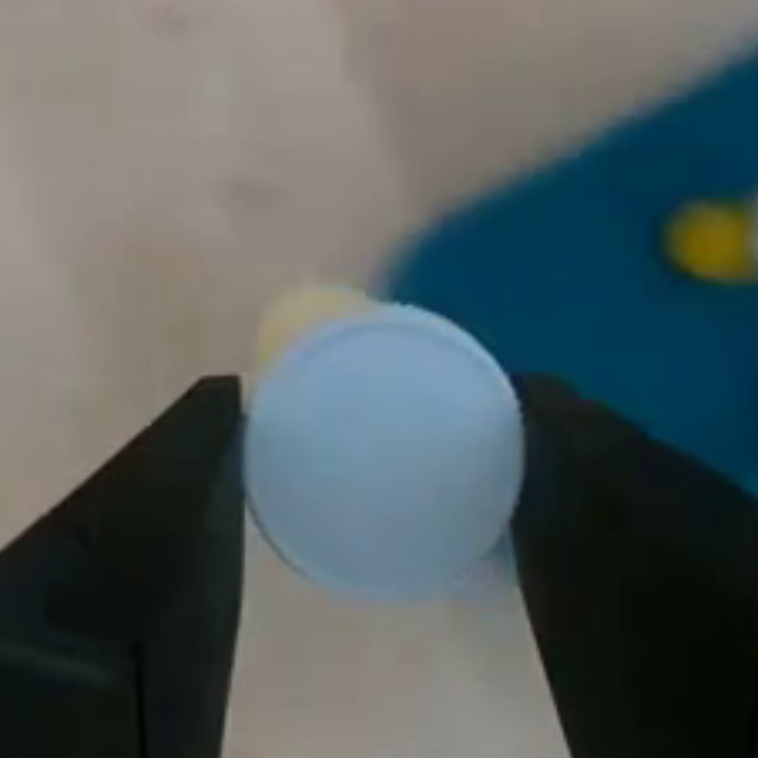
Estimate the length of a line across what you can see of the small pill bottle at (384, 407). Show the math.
Real span ≈ 2.7 cm
Opposite edges: (384, 303), (384, 598)
Span in the image = 598 - 303 = 295 px
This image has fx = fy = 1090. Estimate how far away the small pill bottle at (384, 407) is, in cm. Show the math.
Depth = focal length * real span / span in the image = 1090 * 2.7 / 295 = 10.0 cm
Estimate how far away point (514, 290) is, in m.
0.296
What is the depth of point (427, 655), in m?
0.289
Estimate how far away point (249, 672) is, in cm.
28.4
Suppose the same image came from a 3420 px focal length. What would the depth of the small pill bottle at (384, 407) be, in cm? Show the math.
Depth = focal length * real span / span in the image = 3420 * 2.7 / 295 = 31.3 cm
